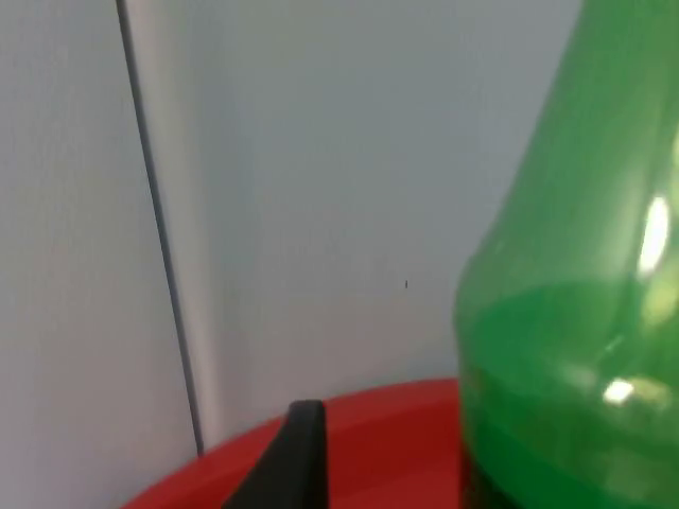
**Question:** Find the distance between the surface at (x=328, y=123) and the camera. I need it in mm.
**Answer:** 257 millimeters

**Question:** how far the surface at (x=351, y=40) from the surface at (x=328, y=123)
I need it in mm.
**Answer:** 32 millimeters

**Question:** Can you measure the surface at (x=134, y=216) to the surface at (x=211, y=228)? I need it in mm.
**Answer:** 29 millimeters

